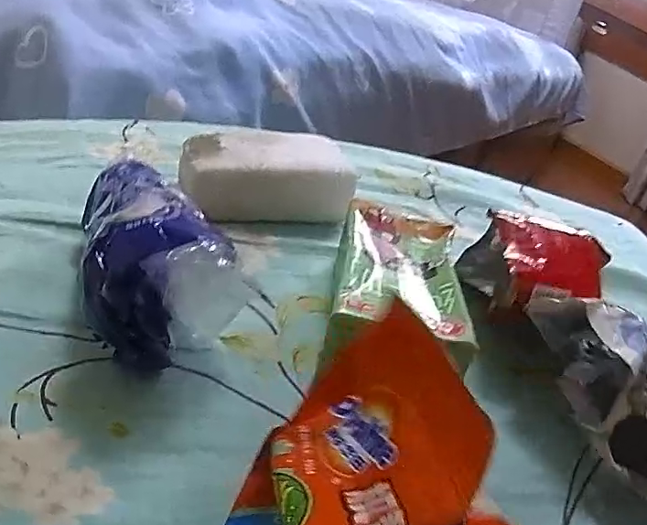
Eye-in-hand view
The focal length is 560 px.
**Tell me the distance from the viewpoint to the orange wrapper at (380, 472).**
Looks like 11.7 centimeters.

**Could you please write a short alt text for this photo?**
Assorted colourful packages and a white block lie on a pale floral cloth.

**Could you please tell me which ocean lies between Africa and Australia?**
The Indian Ocean

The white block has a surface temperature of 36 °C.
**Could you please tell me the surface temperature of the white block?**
The white block has a surface temperature of 36 °C.

**What's the camera's distance to the surface at (595, 183)?**
Roughly 226.8 centimeters from the viewpoint.

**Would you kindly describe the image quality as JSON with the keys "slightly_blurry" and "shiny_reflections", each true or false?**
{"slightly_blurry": true, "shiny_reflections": true}

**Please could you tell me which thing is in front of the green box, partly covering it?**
The orange package

